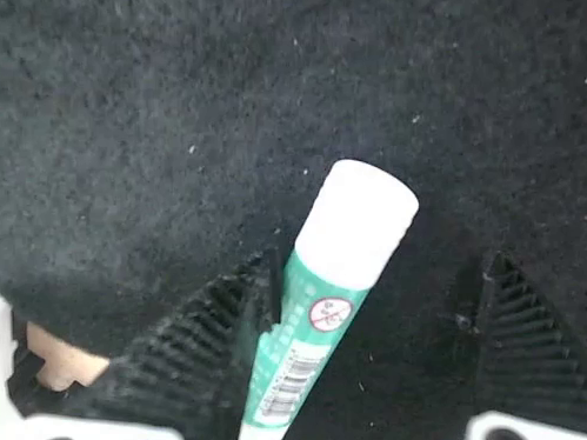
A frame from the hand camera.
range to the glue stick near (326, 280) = 12.6 cm.
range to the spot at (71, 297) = 15.3 cm.
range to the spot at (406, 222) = 12.2 cm.
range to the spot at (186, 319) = 10.8 cm.
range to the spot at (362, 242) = 12.1 cm.
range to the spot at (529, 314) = 10.4 cm.
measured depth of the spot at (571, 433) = 8.0 cm.
